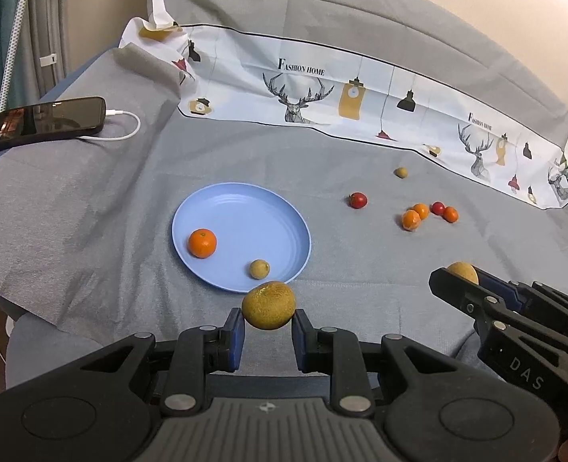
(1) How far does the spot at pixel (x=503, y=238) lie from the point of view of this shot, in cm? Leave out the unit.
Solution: 62.3
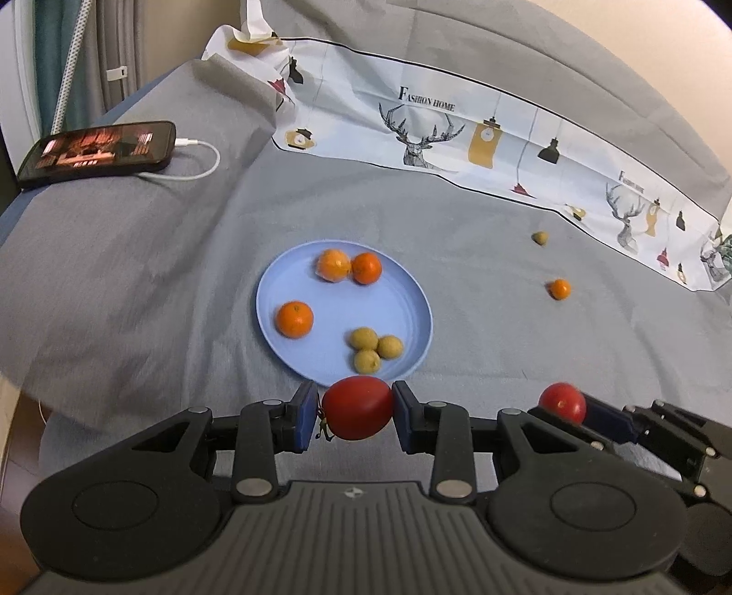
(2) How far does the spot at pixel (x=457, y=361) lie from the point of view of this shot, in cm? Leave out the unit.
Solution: 38.9
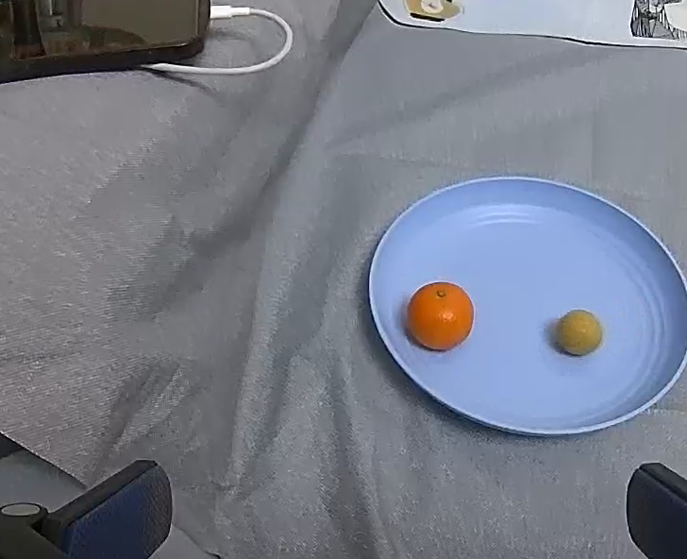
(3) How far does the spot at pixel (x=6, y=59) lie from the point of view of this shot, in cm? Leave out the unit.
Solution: 32.6
